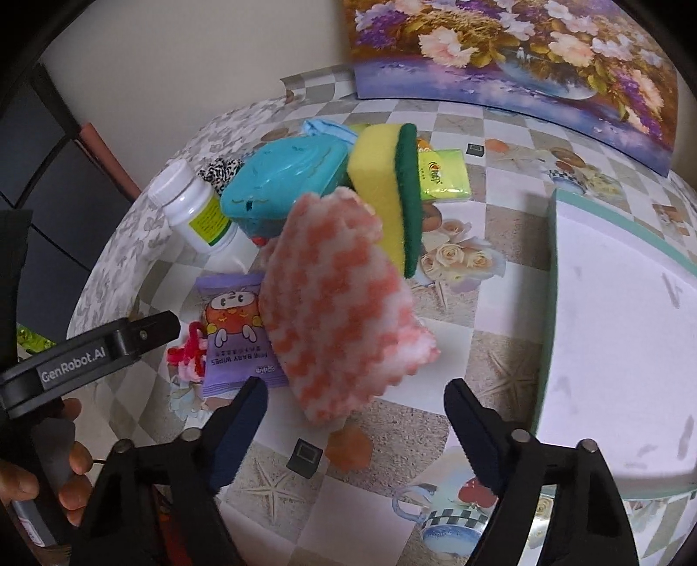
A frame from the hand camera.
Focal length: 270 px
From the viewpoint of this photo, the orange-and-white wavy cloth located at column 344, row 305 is 0.11 m away.
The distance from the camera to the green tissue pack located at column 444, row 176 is 0.20 m.
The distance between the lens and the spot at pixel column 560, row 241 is 0.17 m.
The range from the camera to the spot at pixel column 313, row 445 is 0.16 m.
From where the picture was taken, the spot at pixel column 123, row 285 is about 0.30 m away.
